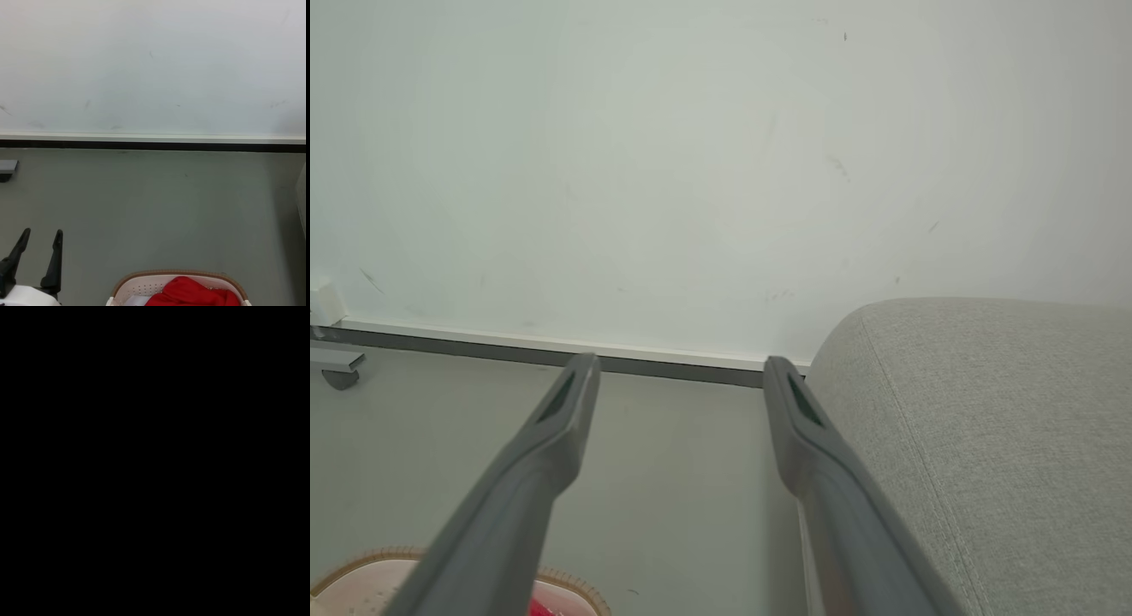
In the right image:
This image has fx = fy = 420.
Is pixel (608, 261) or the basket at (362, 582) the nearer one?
basket at (362, 582)

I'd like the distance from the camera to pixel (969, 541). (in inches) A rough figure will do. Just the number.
10

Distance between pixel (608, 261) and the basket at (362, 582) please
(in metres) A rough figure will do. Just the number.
0.56

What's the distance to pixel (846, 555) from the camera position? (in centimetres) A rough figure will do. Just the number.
6

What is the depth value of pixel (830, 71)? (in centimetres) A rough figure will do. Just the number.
61

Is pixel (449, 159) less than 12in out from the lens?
No

